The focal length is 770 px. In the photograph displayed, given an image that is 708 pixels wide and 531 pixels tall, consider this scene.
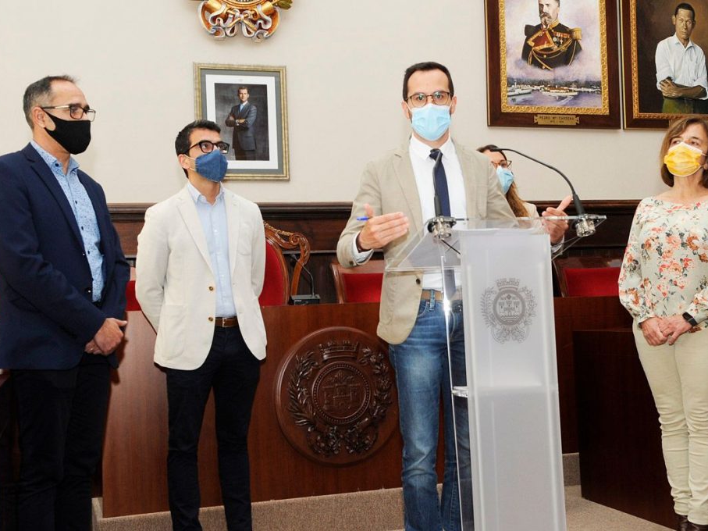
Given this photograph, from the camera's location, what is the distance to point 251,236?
9.46ft

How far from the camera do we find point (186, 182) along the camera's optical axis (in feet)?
15.1

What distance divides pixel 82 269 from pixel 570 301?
2.22 metres

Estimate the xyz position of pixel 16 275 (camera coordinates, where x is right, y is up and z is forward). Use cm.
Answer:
(-97, -3, 222)

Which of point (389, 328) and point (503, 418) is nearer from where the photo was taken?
point (503, 418)

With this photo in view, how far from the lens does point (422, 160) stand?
226cm

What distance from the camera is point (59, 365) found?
225cm

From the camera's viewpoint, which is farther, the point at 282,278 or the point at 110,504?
the point at 282,278

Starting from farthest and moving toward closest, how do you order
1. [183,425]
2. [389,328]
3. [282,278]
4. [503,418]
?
1. [282,278]
2. [183,425]
3. [389,328]
4. [503,418]

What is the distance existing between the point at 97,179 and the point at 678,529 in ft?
11.5

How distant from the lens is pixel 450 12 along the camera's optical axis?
504 cm

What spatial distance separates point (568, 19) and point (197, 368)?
3.85m

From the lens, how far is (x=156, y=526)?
289 centimetres

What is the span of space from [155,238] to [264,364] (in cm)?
68

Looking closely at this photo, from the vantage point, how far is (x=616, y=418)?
128 inches

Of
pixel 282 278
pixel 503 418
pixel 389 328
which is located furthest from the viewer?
pixel 282 278

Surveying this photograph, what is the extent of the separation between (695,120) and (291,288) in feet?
7.40

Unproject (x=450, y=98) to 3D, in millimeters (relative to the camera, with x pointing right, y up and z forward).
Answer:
(277, 481, 2220)

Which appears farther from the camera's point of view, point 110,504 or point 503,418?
point 110,504

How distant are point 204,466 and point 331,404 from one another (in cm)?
54

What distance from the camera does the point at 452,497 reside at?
2167mm

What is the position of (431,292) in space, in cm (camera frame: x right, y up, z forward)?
(21, -7, 213)

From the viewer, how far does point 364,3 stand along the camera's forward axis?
4.90 meters
